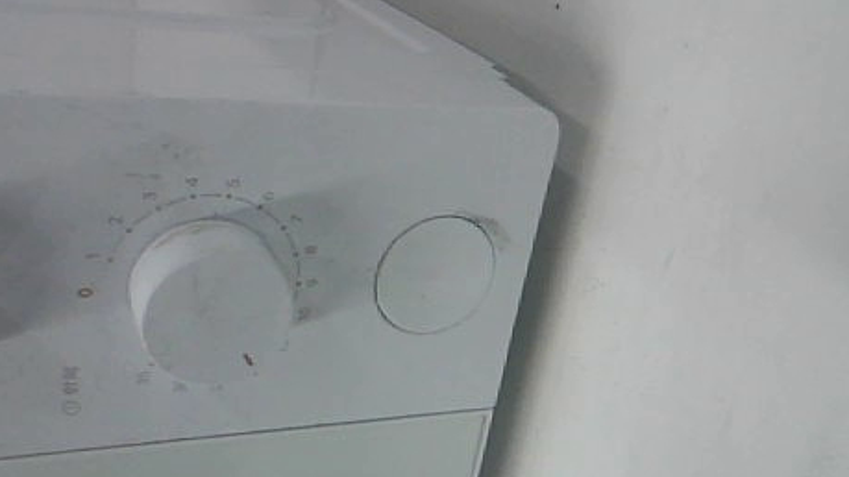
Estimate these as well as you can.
Q1. Could a parallel gripper set to 5 cm close around the large dial @ (x=209, y=287)? Yes or no?
A1. Yes

Q2. Distance of the round button @ (x=435, y=272) from the lens? No need to be exact.
A2. Approximately 25 cm

